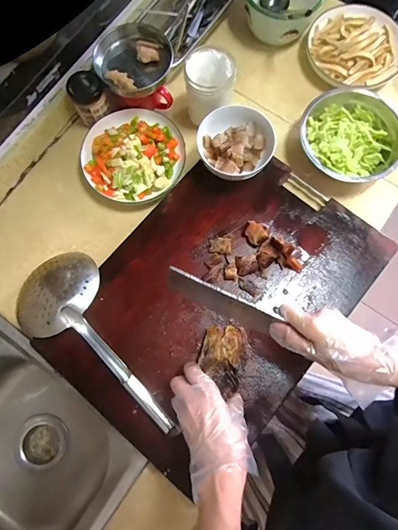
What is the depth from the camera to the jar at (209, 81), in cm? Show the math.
Edge pixels: (198, 48), (198, 126)
Real size across the view ~ 13.3 cm
Size in pixels = 126 - 48 = 78 px
Focal length ~ 350 px
Distance = focal length * real size / size in pixels = 350 * 13.3 / 78 = 59.7 cm
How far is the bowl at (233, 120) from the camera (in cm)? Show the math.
Edge pixels: (196, 141), (276, 141)
Real size across the view ~ 13.2 cm
Size in pixels = 276 - 196 = 80 px
Distance = focal length * real size / size in pixels = 350 * 13.2 / 80 = 57.8 cm
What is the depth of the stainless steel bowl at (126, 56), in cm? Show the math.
Edge pixels: (92, 59), (173, 59)
Real size across the view ~ 13.7 cm
Size in pixels = 173 - 92 = 81 px
Distance = focal length * real size / size in pixels = 350 * 13.7 / 81 = 59.2 cm
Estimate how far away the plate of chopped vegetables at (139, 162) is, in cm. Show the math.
Edge pixels: (79, 156), (185, 156)
Real size across the view ~ 18.5 cm
Size in pixels = 185 - 79 = 106 px
Distance = focal length * real size / size in pixels = 350 * 18.5 / 106 = 61.1 cm
